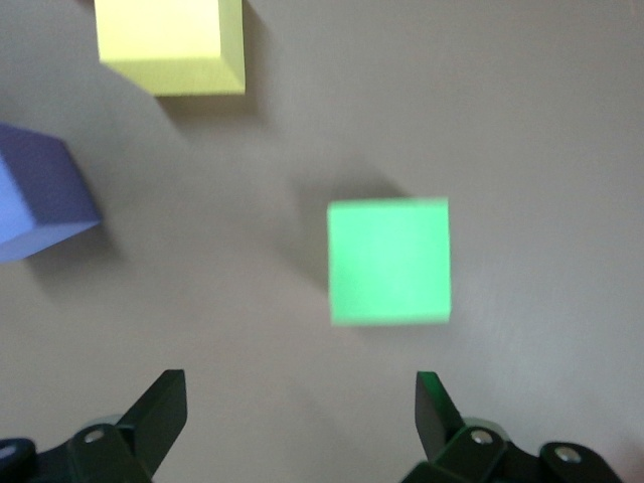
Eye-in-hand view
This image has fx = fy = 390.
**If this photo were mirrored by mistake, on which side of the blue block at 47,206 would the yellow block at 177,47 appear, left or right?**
left

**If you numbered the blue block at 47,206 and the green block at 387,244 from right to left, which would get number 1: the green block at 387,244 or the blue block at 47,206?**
the green block

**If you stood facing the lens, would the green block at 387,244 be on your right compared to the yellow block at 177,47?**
no

